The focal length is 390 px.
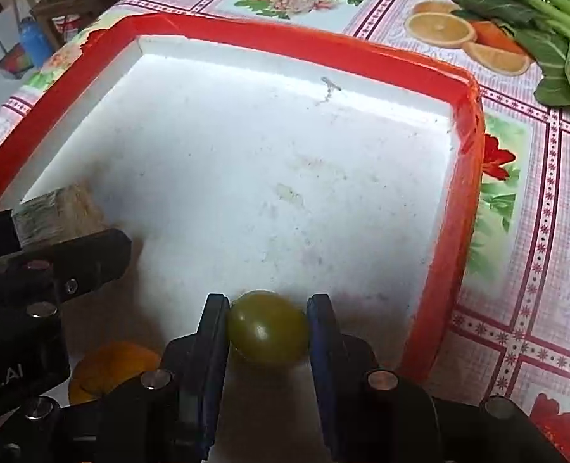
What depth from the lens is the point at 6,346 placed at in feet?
0.194

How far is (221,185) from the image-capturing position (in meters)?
0.162

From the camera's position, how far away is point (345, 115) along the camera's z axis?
174 mm

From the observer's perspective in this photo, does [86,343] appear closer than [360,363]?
No

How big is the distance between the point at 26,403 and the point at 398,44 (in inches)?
9.17

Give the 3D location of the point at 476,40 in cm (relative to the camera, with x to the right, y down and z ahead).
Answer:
(12.0, -11.5, 19.8)

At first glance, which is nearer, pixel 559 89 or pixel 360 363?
pixel 360 363

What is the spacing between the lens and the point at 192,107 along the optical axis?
0.612 feet

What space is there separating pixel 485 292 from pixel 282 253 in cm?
7.8

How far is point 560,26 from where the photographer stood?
0.178 meters

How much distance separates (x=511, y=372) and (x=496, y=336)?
1.5 centimetres

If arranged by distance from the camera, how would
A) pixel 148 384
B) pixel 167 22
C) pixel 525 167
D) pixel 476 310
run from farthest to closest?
pixel 167 22, pixel 525 167, pixel 476 310, pixel 148 384

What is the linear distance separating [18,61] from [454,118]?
2.192 m

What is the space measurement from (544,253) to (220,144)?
0.489 ft

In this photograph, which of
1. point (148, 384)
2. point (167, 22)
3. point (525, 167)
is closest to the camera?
point (148, 384)

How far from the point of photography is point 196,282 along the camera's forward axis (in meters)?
0.142

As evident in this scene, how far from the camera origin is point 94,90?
7.67 inches

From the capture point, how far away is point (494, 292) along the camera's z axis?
129 millimetres

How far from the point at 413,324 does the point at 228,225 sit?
0.079 m

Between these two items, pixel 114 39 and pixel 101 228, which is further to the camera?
pixel 114 39

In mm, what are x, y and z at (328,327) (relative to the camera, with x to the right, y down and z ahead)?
(12, 26, 102)

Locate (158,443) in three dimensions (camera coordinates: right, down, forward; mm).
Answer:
(-24, 42, 65)

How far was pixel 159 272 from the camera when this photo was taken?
5.71 inches
